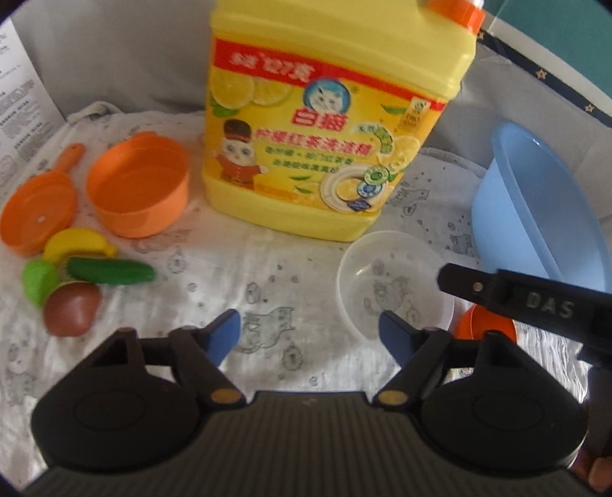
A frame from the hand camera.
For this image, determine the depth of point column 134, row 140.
210 mm

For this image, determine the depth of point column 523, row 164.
299 mm

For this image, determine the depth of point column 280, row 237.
229 mm

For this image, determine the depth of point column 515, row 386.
53 mm

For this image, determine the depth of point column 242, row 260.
212 mm

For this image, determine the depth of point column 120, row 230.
177 mm

